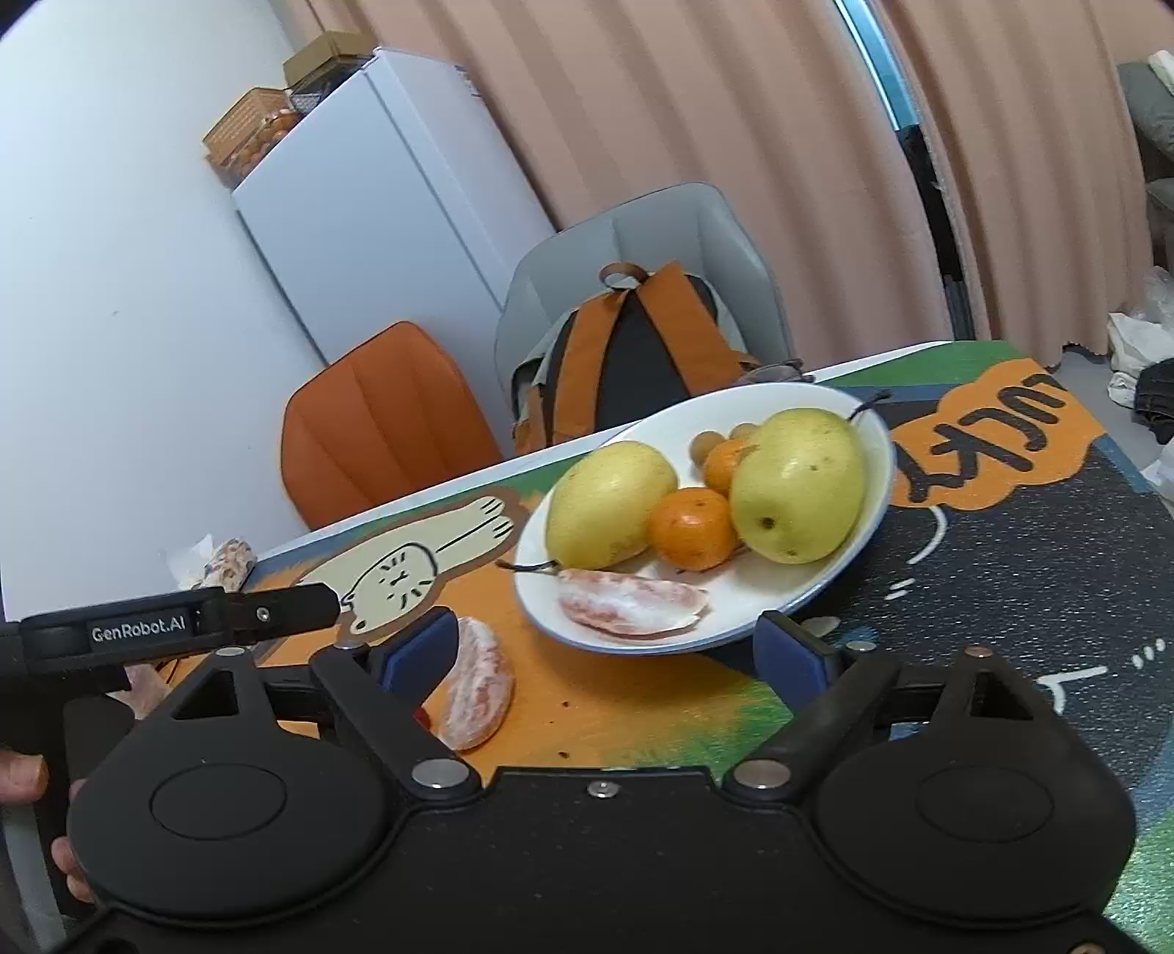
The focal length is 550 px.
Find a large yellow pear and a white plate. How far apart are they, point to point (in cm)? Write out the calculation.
Large yellow pear: at (601, 505), depth ≈ 27.6 cm
White plate: at (748, 584), depth ≈ 25.3 cm
Offset across the image ≈ 7.9 cm
Depth offset = 27.6 − 25.3 = 2.3 cm
Straight-line distance = √(offset across the image² + depth offset²) = √(7.9² + 2.3²) = 8.2 cm
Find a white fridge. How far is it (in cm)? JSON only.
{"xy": [393, 207], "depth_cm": 96.6}
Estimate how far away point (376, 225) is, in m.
0.992
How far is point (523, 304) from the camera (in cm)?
85.6
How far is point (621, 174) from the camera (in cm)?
126.4
